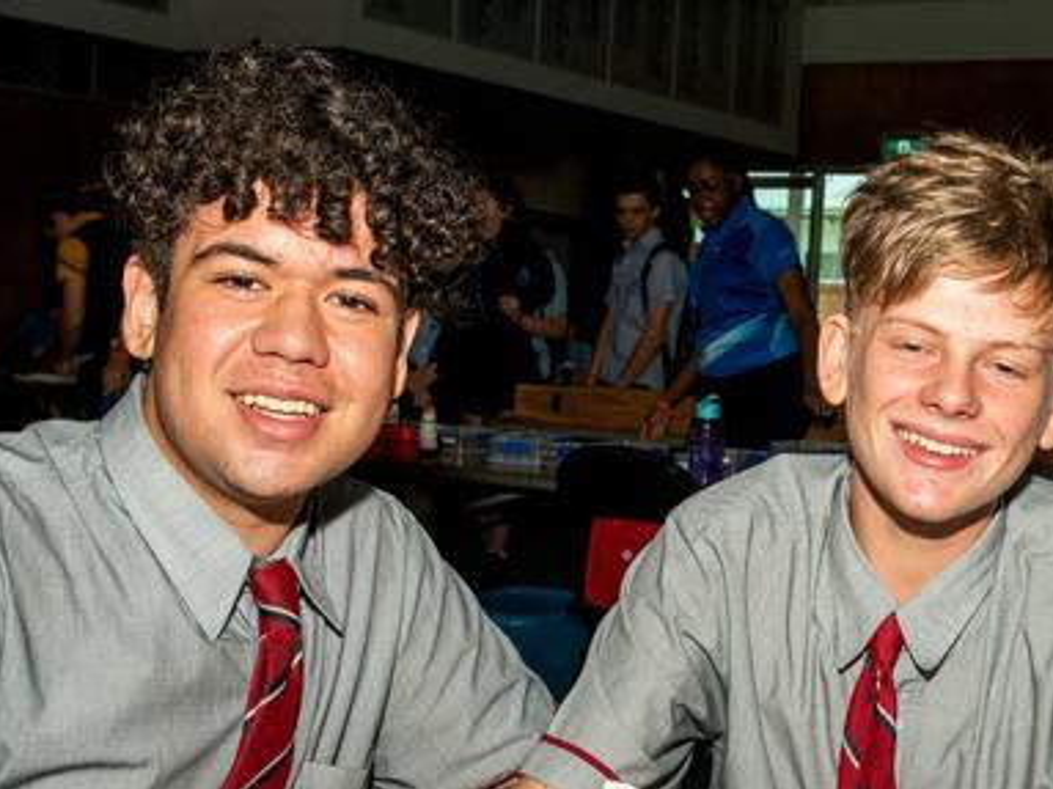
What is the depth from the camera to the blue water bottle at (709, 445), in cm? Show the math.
Edge pixels: (707, 393), (706, 486)
True span across the view ≈ 25.1 cm
Span in the image = √((707 − 706)² + (486 − 393)²) = 93 px
Focal length ≈ 1850 px
Distance = focal length × true span ÷ span in the image = 1850 × 25.1 ÷ 93 = 499.3 cm
